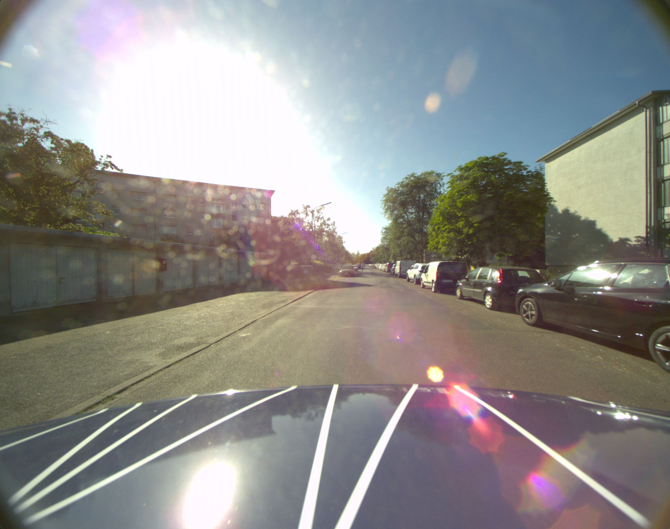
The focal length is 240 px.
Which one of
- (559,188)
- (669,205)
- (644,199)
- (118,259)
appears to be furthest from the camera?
(559,188)

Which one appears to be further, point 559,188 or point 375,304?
point 559,188

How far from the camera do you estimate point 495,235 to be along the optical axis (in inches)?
709

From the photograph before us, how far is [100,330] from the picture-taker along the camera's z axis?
633cm

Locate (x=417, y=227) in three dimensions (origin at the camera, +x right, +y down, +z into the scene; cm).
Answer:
(1620, -782, 4675)

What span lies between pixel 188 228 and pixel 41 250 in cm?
3650

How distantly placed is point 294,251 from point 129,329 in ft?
190

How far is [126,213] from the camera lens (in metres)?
37.2

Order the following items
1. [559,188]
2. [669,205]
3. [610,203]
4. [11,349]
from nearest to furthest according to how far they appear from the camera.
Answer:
[11,349]
[669,205]
[610,203]
[559,188]

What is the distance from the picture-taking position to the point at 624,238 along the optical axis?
17.0 meters

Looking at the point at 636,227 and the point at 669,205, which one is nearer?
the point at 669,205

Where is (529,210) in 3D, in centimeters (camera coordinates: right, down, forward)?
(1369, -398, 1669)

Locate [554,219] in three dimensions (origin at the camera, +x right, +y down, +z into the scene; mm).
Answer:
(21594, -4676, 23250)

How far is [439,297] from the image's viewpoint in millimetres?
11593

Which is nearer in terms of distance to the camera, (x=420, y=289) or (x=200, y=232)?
(x=420, y=289)

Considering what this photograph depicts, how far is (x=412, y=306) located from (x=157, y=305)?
1090 cm

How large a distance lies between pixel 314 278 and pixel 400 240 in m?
26.8

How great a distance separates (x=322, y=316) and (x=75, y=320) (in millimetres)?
7851

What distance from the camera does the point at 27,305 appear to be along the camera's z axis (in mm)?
7945

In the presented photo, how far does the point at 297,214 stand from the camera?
2103 inches

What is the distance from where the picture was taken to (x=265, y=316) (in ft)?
26.3

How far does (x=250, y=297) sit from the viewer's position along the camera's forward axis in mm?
12564

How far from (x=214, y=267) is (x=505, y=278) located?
1805 centimetres
